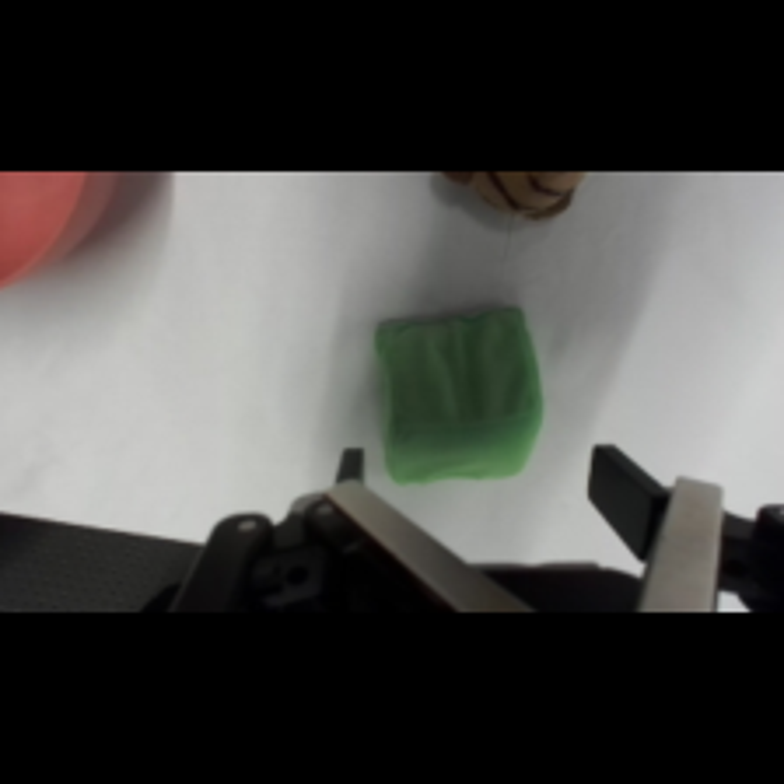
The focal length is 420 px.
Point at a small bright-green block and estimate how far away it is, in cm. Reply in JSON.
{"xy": [460, 397], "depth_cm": 21.6}
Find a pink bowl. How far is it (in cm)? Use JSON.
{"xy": [43, 215], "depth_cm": 20.2}
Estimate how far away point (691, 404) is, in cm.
25.2
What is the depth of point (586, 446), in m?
0.261
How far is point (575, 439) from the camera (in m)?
0.259
